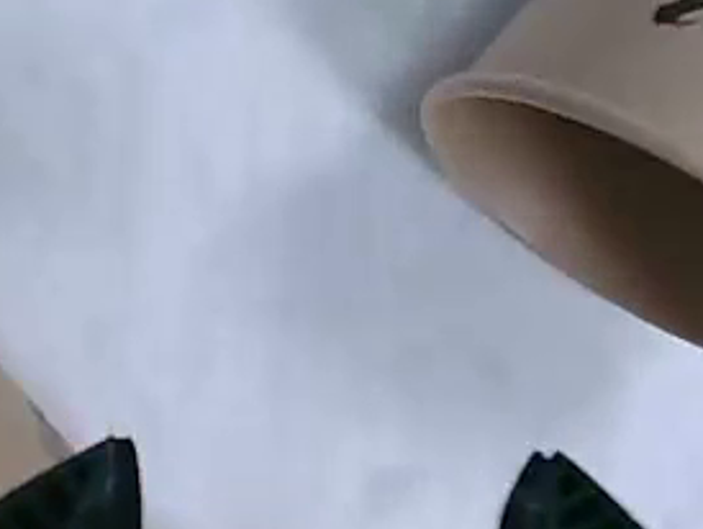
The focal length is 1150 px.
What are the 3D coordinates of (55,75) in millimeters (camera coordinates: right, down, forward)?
(-51, -33, 199)

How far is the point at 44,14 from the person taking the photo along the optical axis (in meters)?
0.198

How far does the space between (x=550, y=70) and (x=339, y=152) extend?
0.048 m

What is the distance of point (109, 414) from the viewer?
0.206 metres

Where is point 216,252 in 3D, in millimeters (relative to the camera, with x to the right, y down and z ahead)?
(-24, -2, 206)

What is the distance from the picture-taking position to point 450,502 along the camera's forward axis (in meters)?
0.217

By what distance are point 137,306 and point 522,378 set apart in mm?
72

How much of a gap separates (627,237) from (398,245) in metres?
0.042

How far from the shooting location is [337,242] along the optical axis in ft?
0.686

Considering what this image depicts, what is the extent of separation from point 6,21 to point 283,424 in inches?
3.41

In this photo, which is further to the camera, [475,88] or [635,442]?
[635,442]

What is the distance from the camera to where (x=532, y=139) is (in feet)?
0.702

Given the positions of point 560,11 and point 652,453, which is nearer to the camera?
point 560,11

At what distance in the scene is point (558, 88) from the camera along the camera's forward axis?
167 millimetres

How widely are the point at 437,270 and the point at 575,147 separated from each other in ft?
0.110

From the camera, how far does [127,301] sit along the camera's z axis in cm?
20.4

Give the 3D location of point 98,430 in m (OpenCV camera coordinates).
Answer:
(-0.046, 0.030, 0.206)

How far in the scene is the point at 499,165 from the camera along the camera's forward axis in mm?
212

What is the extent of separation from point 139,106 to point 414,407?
0.242 feet

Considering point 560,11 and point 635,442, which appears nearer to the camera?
point 560,11

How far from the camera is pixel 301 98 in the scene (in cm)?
20.6
